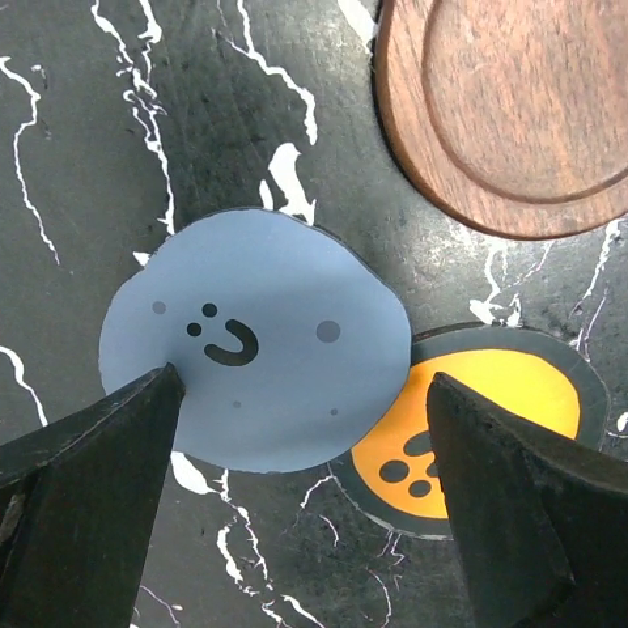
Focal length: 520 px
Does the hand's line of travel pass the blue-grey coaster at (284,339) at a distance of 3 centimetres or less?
yes
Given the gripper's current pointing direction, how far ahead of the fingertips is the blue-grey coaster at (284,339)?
0.006 metres
